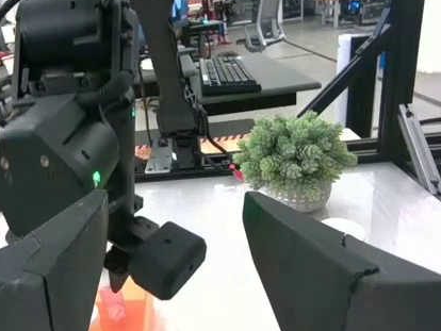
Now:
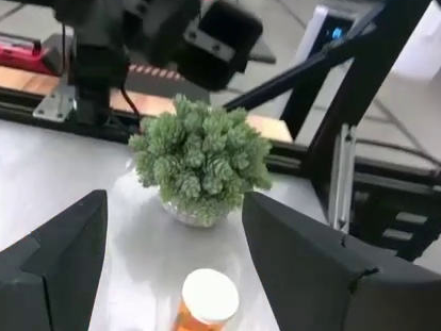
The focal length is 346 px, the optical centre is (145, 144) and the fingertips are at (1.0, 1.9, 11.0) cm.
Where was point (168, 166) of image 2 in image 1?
[271, 162]
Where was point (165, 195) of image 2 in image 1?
[275, 188]
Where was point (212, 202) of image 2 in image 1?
[314, 180]
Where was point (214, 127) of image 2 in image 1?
[295, 125]
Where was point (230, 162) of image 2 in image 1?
[317, 145]
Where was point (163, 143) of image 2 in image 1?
[260, 149]
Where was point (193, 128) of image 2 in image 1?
[279, 131]
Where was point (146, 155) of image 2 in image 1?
[250, 163]
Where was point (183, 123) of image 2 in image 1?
[271, 130]
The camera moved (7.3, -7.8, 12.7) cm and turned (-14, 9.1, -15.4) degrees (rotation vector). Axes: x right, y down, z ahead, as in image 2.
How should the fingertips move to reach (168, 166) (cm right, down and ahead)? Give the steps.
In image 1: (271, 162)
Lens distortion: small
With the camera's turn undone = (271, 162) rotated by (14, -9.1, 15.4) degrees = (215, 103)
Shift in y = 103 − 166 = -63 px
Pixels from centre = 103 − 144 = -41 px
Depth = (focal length × move down − pixels from centre × move ahead) ÷ shift = (346 × (-7.8) − (-41) × 12.7) ÷ (-63) = (-2698.8 − (-520.7)) ÷ (-63) = -2178.1 ÷ (-63) = 34.6 cm
Right of the camera = (x − centre x) × depth ÷ focal length = (168 − 145) × 34.6 ÷ 346 = 2.3 cm
Down from the camera = (y − centre y) × depth ÷ focal length = (166 − 144) × 34.6 ÷ 346 = 2.2 cm
Offset = (right, down, depth) − fingertips = (2.3, 2.2, 34.6) − (1.0, 1.9, 11.0) = (1.3, 0.3, 23.6) cm
If I closed now, would that point be between the fingertips? no
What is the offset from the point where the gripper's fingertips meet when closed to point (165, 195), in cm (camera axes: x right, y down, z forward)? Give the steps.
In image 1: (275, 188)
Lens distortion: small
With the camera's turn undone = (275, 188) rotated by (14, -9.1, 15.4) degrees = (210, 128)
Shift in y = 128 − 195 = -67 px
Pixels from centre = 128 − 144 = -16 px
Depth = (focal length × move down − pixels from centre × move ahead) ÷ shift = (346 × (-7.8) − (-16) × 12.7) ÷ (-67) = (-2698.8 − (-203.2)) ÷ (-67) = -2495.6 ÷ (-67) = 37.2 cm
Right of the camera = (x − centre x) × depth ÷ focal length = (165 − 145) × 37.2 ÷ 346 = 2.2 cm
Down from the camera = (y − centre y) × depth ÷ focal length = (195 − 144) × 37.2 ÷ 346 = 5.5 cm
Offset = (right, down, depth) − fingertips = (2.2, 5.5, 37.2) − (1.0, 1.9, 11.0) = (1.2, 3.6, 26.2) cm
If I closed now, would that point be between the fingertips? no
